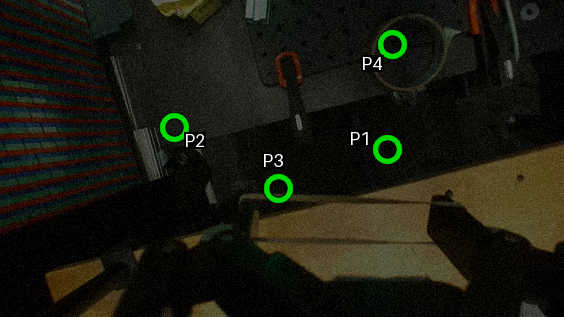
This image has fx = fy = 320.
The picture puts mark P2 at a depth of 438 millimetres.
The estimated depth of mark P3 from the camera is 1363 millimetres.
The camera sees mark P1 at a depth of 1300 millimetres.
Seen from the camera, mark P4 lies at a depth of 385 millimetres.
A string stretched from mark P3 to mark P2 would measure 948 millimetres.
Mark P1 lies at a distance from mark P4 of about 963 millimetres.
